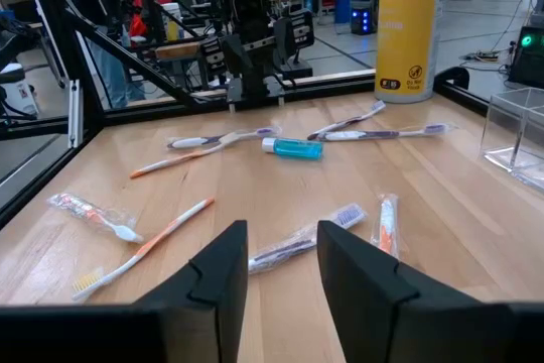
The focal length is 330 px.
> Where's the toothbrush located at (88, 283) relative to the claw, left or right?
It's left for the toothbrush located at (88, 283).
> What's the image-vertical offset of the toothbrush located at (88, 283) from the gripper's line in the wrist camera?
Looks like 0.146 m down.
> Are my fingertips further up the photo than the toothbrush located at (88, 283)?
Yes.
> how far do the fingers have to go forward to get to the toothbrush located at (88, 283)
0.158 m from the fingertips.
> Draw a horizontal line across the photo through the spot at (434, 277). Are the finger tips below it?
No.
